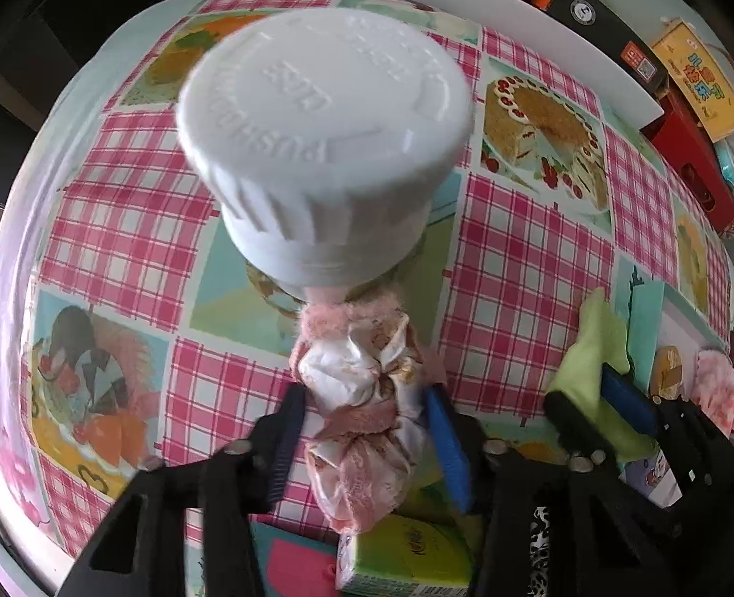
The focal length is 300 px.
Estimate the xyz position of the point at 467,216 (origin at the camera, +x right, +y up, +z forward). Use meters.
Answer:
(0.052, 0.043, 0.146)

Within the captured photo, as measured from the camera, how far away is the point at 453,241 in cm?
14.4

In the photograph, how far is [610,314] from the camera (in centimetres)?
14.3

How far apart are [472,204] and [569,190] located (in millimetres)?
81

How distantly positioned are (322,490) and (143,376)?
104 mm

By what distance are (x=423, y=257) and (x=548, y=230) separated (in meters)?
0.084

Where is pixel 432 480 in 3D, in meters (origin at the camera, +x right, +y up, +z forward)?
(0.033, -0.091, 0.128)

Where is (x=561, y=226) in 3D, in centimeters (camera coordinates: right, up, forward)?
(11.9, 4.6, 15.2)

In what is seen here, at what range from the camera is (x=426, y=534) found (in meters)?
0.109

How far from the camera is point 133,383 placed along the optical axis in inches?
4.54

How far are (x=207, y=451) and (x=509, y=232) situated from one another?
0.193 m

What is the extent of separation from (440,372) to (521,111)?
0.598 feet

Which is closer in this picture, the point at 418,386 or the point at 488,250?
the point at 418,386

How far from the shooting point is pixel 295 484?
12.2cm

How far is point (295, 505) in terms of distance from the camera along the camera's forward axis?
121mm

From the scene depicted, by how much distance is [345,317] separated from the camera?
113 mm

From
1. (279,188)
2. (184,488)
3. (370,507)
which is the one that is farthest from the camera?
(370,507)

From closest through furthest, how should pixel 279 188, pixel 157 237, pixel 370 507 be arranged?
pixel 279 188 → pixel 370 507 → pixel 157 237

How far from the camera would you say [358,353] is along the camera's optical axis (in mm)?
109

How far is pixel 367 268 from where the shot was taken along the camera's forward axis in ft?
0.240

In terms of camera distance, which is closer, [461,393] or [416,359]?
[416,359]

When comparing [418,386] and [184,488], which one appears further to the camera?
[418,386]

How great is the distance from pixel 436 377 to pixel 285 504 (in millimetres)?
99
